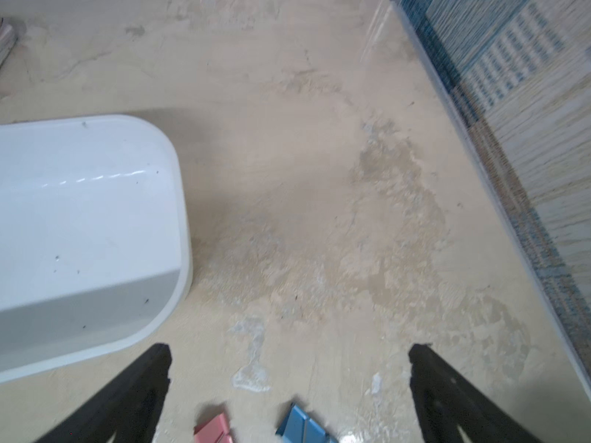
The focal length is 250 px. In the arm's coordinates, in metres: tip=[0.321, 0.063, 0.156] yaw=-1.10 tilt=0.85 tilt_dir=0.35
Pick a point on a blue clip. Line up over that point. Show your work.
Blue clip: at (305, 428)
Spot straight below the gripper: (271, 340)
Offset right in the image ≈ 0.032 m
Offset up in the image ≈ -0.063 m
Image right, in the arm's axes = (cos(yaw), sin(yaw)) = (cos(-1.10), sin(-1.10)) = (0.454, -0.891)
Image up, in the arm's axes = (-sin(yaw), cos(yaw)) = (0.891, 0.454)
Move = offset right × image right + offset up × image up = 0.032 × (0.454, -0.891) + (-0.063) × (0.891, 0.454) = (-0.042, -0.057) m
Target = tip + move = (0.321, 0.063) + (-0.042, -0.057) = (0.279, 0.006) m
Length of the move = √((-0.042)² + (-0.057)²) = 0.071 m
Already lined up (within 0.02 m)? 0.071 ≥ 0.02, so no
